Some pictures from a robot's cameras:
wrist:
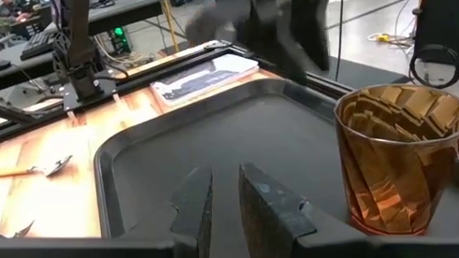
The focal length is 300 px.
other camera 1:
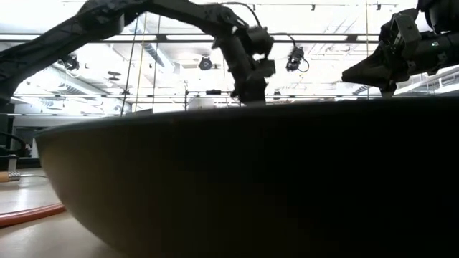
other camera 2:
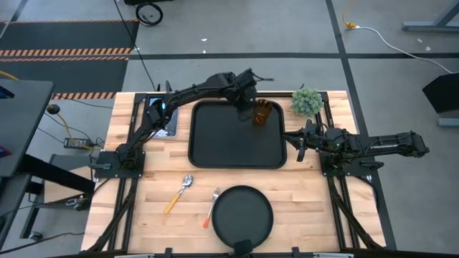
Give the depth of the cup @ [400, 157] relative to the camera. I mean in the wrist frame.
Approximately 8.9 in
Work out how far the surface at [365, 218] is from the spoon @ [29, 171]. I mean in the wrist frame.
Approximately 20.2 in
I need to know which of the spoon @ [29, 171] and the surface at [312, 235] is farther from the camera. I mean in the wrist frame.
The spoon @ [29, 171]
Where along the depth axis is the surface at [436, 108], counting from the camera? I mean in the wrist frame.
Approximately 10.3 in
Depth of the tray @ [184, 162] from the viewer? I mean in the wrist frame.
Approximately 17.6 in
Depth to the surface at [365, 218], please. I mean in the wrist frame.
Approximately 11.3 in
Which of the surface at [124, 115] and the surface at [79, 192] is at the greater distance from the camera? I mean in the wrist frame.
The surface at [124, 115]
